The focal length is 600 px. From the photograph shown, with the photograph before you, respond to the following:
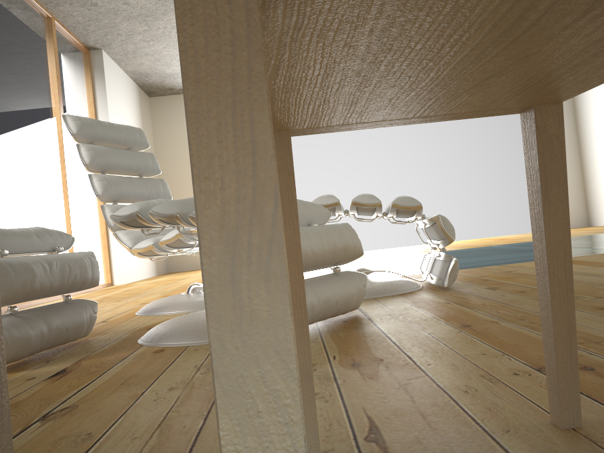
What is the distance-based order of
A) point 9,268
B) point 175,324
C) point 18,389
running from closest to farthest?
point 18,389 → point 9,268 → point 175,324

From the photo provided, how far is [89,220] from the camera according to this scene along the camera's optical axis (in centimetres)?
573

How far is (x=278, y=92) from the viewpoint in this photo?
1.65ft

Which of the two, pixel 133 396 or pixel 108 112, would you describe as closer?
pixel 133 396

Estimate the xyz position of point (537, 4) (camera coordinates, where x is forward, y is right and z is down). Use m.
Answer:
(0.36, 0.14, -0.13)

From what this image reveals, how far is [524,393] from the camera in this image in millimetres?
888

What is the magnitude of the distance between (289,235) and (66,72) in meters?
5.48

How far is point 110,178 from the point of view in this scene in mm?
2827

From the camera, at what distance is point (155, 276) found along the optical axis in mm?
7435

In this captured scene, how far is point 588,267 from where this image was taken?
8.77ft

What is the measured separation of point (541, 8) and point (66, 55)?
231 inches

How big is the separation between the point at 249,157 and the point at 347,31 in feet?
0.45

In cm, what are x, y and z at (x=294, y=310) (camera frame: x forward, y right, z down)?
(70, -1, 10)

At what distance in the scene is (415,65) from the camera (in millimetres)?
463

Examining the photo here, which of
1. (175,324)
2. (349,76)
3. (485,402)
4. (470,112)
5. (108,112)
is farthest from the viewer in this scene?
(108,112)

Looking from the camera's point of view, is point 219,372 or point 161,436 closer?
point 219,372

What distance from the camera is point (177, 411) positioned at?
101cm

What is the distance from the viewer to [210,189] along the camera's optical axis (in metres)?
0.28

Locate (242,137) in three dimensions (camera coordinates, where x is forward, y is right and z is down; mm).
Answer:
(279, -28, -41)

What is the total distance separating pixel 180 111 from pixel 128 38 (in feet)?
7.69

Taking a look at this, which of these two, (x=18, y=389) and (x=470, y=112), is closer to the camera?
(x=470, y=112)

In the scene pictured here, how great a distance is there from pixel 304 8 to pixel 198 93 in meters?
0.09

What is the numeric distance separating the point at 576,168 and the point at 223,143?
358 inches
